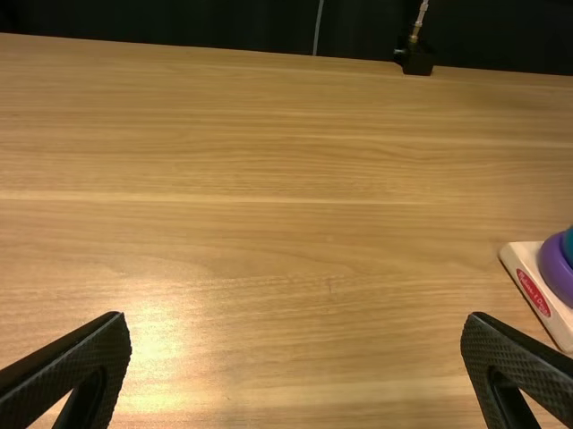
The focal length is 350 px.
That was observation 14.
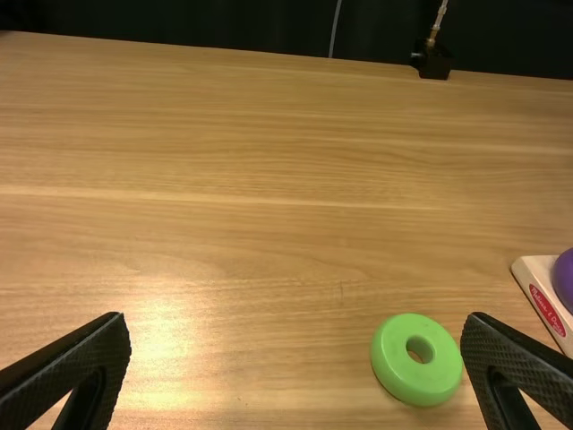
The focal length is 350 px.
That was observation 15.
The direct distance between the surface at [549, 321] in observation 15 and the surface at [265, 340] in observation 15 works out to 19.6 cm.
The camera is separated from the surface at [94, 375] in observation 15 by 6.7 cm.
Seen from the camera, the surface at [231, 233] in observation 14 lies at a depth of 27.8 cm.
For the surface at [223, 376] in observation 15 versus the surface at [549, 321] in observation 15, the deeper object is the surface at [549, 321] in observation 15.
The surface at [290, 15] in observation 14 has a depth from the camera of 53.7 cm.
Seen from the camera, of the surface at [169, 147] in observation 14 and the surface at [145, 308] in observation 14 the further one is the surface at [169, 147] in observation 14.
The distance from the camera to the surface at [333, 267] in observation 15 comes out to 26.4 cm.
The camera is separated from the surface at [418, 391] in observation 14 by 20.4 cm.
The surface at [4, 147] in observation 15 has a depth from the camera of 32.6 cm.
